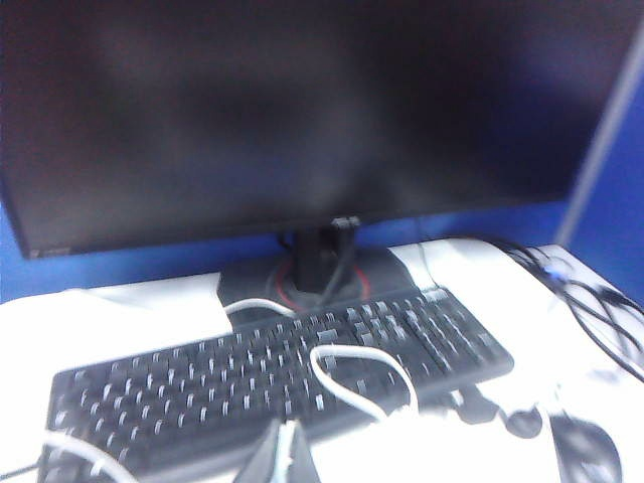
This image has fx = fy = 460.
depth from camera for the point at column 624, row 377
(in centimetres) No need to be exact. Write numbers in words.
Fifty-two centimetres.
I want to know how far the point at column 449, row 256 is from the camera. (in centimetres) No need to be exact. Write numbers in words.
Seventy-one centimetres.
Need the farther of the point at column 99, row 380 and the point at column 65, row 302 from the camera.
The point at column 65, row 302.
Next, the distance between the point at column 99, row 380 and the point at column 64, row 222. (in centimetres) No need to be exact. Write numbers in words.
Fifteen centimetres.
Which one is closer to the lens, the point at column 597, row 108 or the point at column 44, row 195, in this image?
The point at column 44, row 195.
Along the viewing direction, how far away is the point at column 64, row 222? (in centimetres) No need to be exact. Write numbers in words.
Forty-one centimetres.
